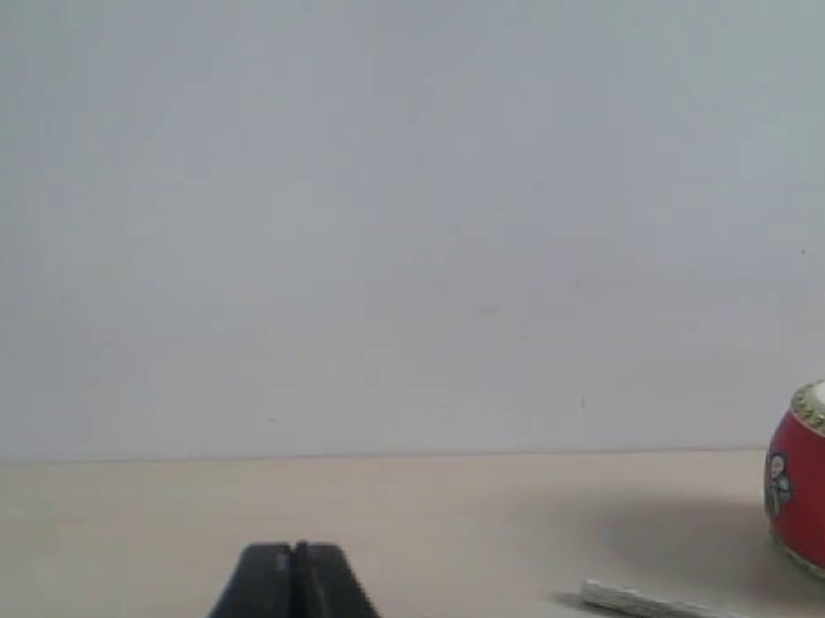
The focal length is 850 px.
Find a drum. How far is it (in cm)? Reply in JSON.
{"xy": [806, 476], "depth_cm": 51.6}
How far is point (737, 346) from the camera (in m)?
0.684
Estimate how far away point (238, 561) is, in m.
0.569
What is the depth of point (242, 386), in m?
0.697
